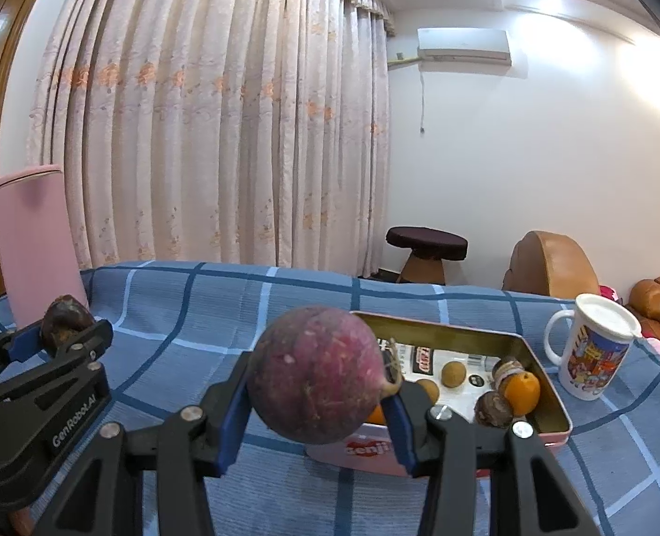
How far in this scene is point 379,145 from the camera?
7.310 feet

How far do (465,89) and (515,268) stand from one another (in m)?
1.543

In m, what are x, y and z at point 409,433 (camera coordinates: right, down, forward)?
(0.023, 0.045, 0.068)

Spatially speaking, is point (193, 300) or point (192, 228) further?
point (192, 228)

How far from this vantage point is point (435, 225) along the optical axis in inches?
95.15

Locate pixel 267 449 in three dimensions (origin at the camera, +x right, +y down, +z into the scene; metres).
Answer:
(-0.044, 0.130, 0.172)

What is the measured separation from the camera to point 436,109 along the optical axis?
2095 mm

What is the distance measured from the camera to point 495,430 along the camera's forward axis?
0.219 feet

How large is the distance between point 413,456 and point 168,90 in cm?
126.8

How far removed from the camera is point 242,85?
110.9 centimetres

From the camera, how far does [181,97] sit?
2.973 feet

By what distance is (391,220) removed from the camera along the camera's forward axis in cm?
260.6

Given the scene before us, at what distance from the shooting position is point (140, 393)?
20.1 centimetres

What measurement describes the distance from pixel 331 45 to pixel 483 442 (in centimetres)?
211.6

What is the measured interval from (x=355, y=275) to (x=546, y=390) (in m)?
2.200

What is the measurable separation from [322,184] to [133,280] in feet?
5.189

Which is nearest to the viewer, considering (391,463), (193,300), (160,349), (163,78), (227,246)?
(391,463)

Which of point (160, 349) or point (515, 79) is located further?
point (515, 79)

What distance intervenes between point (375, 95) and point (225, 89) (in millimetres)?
1418

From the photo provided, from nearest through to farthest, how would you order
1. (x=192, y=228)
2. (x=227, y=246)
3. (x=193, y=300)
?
(x=193, y=300)
(x=192, y=228)
(x=227, y=246)

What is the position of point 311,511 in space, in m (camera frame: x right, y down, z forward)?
(-0.009, 0.146, 0.127)

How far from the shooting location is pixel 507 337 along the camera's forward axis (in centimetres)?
26.1

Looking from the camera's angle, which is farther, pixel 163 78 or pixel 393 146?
pixel 393 146
